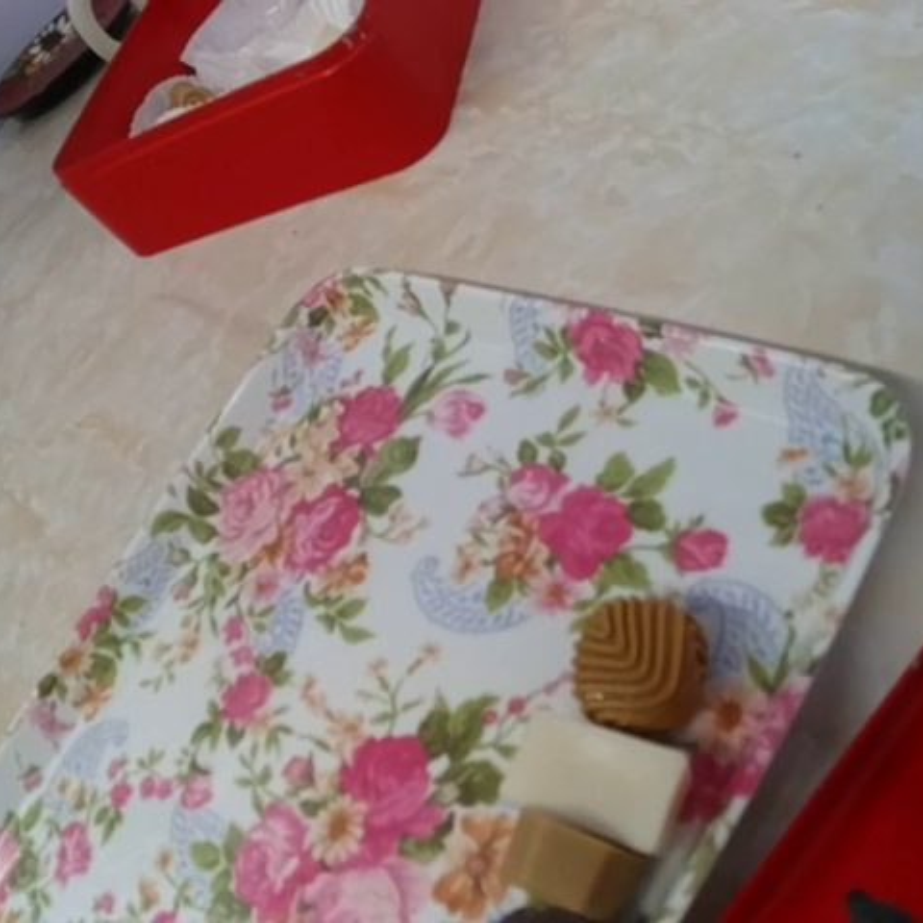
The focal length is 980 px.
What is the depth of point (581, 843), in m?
0.178
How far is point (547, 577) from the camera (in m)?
0.240
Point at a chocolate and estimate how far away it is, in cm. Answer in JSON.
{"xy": [643, 652], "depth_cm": 19.7}
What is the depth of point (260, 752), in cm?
26.0
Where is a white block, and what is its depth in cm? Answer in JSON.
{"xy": [612, 783], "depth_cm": 18.7}
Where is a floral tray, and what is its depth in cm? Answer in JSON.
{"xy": [270, 731], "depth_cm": 26.2}
